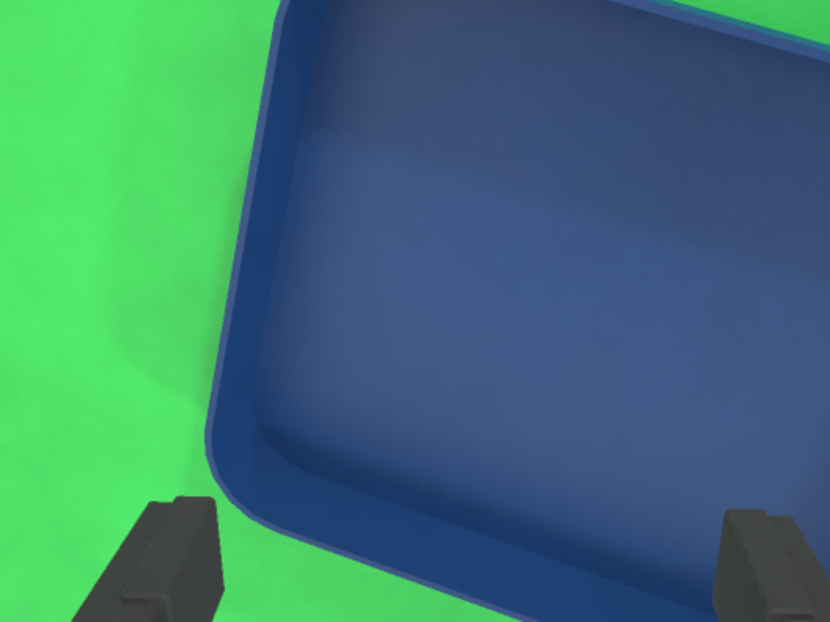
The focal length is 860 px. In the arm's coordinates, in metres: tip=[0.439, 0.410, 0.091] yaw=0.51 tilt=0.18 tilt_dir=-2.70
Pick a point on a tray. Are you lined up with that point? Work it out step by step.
Tray: at (593, 292)
Where the gripper would land: (546, 290)
Error right in the picture: about 0.013 m
Error up in the picture: about 0.001 m
Picture right, in the arm's axes = (cos(yaw), sin(yaw)) = (cos(0.51), sin(0.51)) = (0.873, 0.488)
Picture up, in the arm's axes = (-sin(yaw), cos(yaw)) = (-0.488, 0.873)
Move = error right * picture right + error up * picture up = 0.013 * (0.873, 0.488) + 0.001 * (-0.488, 0.873) = (0.011, 0.007) m
New position = tip + move = (0.439, 0.410) + (0.011, 0.007) = (0.450, 0.417) m
Length of the move = sqrt(0.011^2 + 0.007^2) = 0.013 m
Lined up (within 0.02 m)? 0.013 < 0.02, so yes
